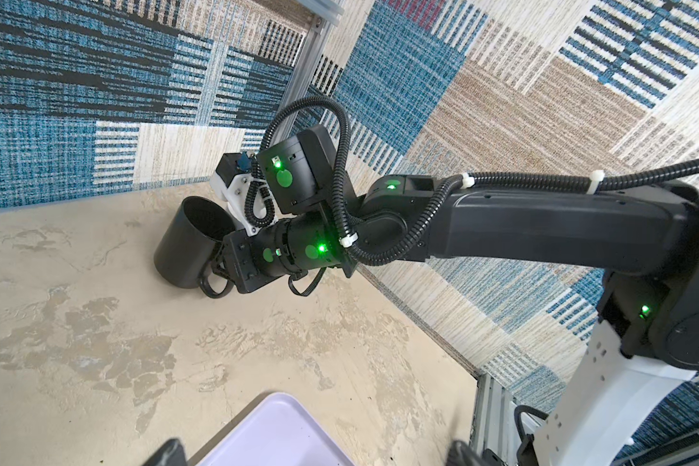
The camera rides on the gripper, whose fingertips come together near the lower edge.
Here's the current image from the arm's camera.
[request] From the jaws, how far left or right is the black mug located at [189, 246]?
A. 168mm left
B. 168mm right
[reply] A
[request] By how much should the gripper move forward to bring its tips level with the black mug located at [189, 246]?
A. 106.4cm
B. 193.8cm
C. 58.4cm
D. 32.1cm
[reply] D
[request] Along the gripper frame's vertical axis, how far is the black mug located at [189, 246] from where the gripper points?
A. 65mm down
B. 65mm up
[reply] A
